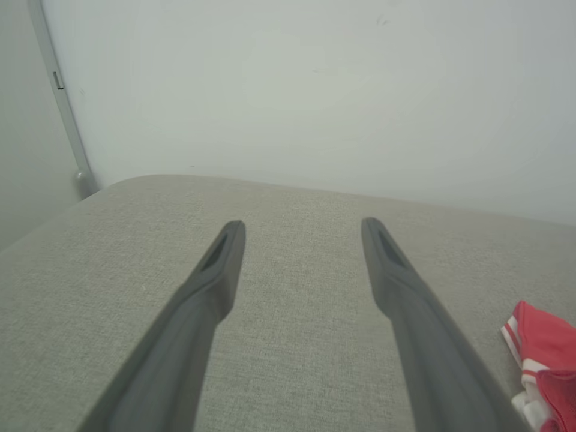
Operator: Checking: how far is pixel (374,245) from my camera right now? (in mm) A rough figure will do.
Robot: 88 millimetres
Operator: Are the camera and pixel (10,17) more than 900 millimetres apart? Write 1 for yes and 0 for no.
Robot: 0
Operator: Determine whether pixel (17,314) or pixel (485,204) is closer to the camera.
Robot: Pixel (17,314)
